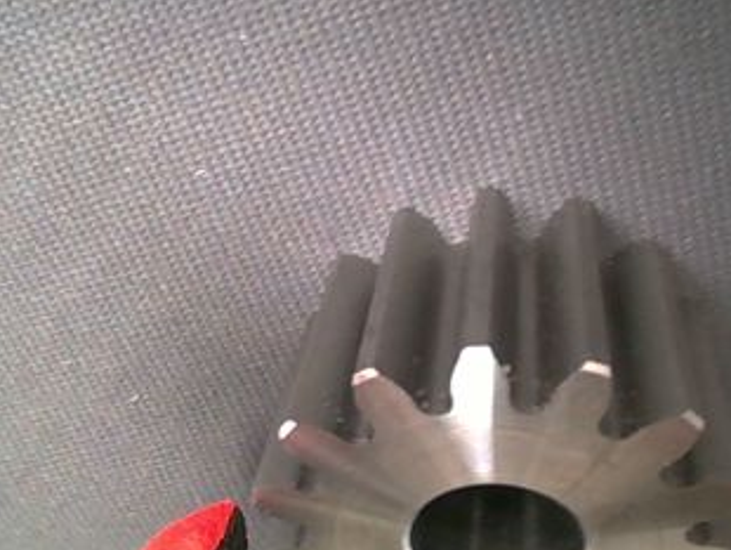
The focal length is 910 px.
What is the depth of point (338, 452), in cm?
8.4
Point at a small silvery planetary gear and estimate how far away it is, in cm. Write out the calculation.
Position in the image: (498, 468)
Opposite edges: (278, 431), (726, 445)
Apparent size = √((726 − 278)² + (445 − 431)²) = 448 px
Actual size ≈ 4.3 cm
Distance from the camera = focal length × actual size ÷ apparent size = 910 × 4.3 ÷ 448 = 8.7 cm
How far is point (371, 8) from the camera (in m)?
0.074
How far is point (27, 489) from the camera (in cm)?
11.2
